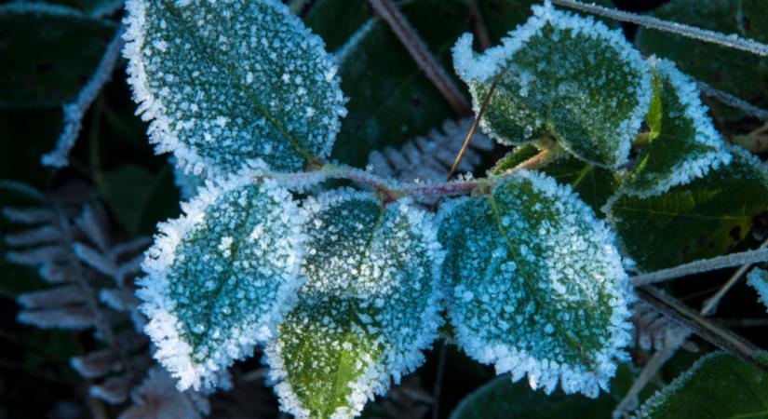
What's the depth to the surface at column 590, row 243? 17 centimeters
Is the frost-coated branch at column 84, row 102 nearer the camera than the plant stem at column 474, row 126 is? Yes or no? No
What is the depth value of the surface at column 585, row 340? 17 centimeters
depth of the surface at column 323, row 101 18 centimeters
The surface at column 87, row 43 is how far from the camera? 24 centimeters
